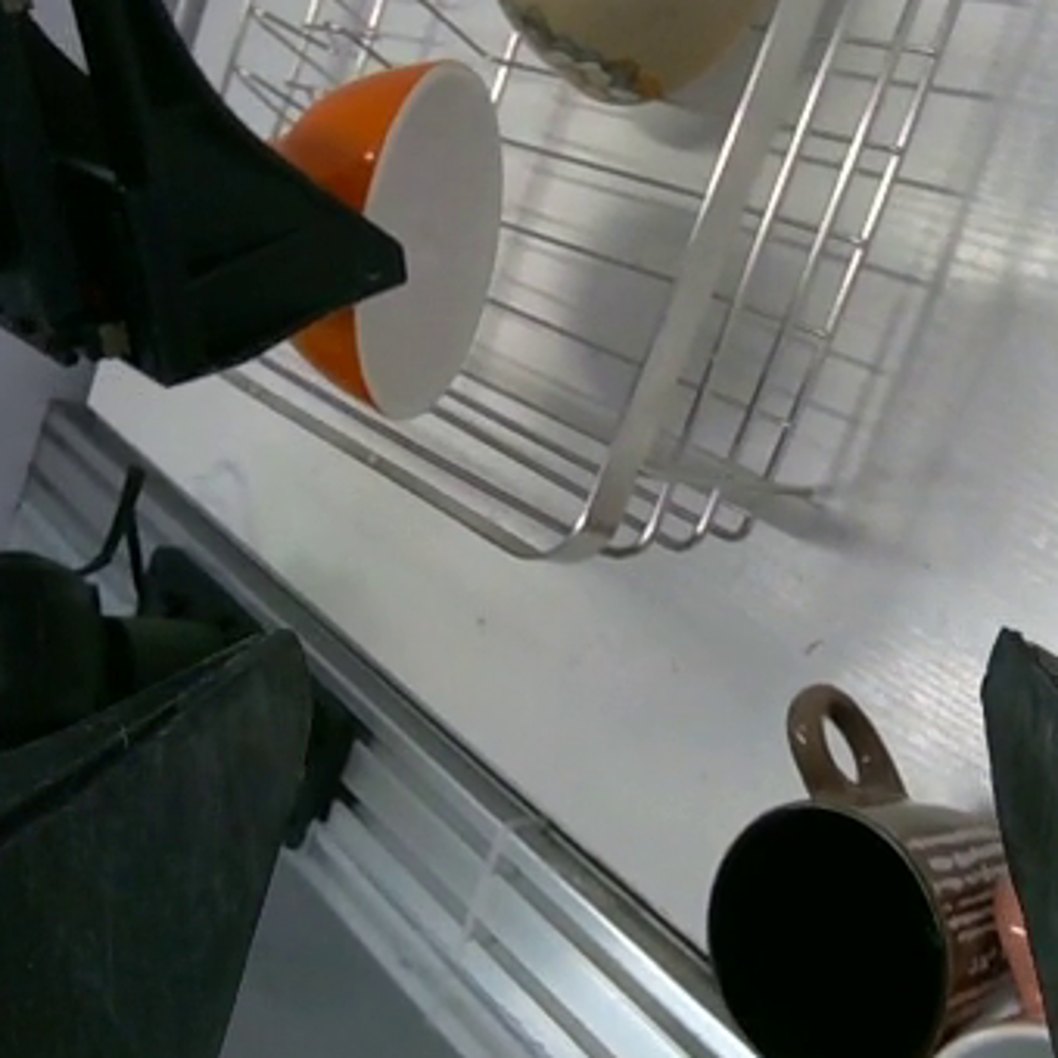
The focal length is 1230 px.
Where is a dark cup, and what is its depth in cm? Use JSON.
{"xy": [857, 956], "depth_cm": 31.1}
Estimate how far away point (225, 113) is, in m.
0.289
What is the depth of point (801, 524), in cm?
40.5
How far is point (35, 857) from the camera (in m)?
0.089
